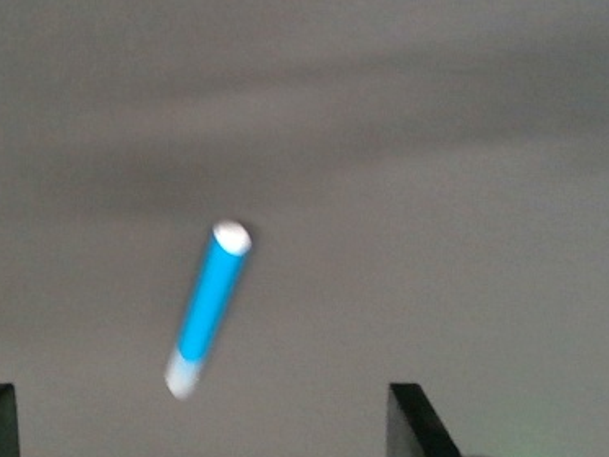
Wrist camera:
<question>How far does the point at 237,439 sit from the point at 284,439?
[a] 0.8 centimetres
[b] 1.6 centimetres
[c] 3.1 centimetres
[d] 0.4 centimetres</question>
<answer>c</answer>
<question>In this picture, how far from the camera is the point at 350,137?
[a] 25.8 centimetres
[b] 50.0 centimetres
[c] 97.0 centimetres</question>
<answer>a</answer>
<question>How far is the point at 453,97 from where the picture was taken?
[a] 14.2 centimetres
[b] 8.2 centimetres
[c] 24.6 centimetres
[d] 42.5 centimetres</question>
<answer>c</answer>
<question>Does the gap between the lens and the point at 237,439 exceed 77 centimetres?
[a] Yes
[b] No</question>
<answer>b</answer>
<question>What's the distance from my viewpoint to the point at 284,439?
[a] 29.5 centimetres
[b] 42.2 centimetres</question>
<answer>b</answer>
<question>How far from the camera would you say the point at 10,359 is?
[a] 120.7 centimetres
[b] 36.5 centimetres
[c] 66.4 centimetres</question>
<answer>b</answer>
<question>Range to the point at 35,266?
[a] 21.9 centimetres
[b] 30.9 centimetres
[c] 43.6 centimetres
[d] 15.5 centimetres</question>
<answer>b</answer>
